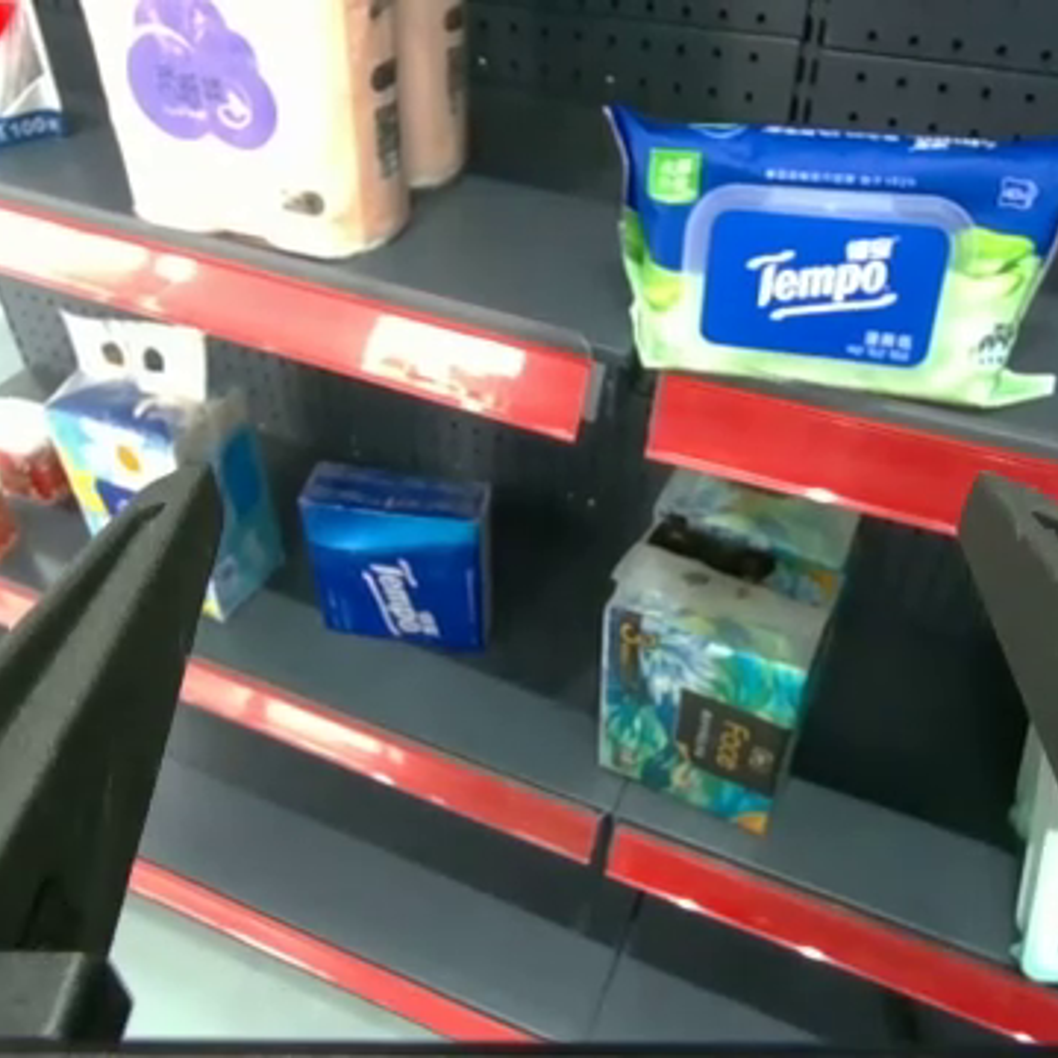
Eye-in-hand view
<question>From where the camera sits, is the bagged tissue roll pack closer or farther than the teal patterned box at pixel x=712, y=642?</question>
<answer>closer</answer>
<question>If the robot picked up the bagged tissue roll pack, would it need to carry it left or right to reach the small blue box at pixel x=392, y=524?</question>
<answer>left</answer>
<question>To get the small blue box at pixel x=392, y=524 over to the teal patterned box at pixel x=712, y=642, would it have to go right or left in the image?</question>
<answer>right</answer>
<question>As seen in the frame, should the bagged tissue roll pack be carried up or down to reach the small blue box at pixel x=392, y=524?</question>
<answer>down</answer>
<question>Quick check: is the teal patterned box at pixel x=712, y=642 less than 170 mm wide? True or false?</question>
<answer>true</answer>
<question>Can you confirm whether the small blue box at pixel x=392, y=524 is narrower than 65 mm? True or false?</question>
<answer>false</answer>
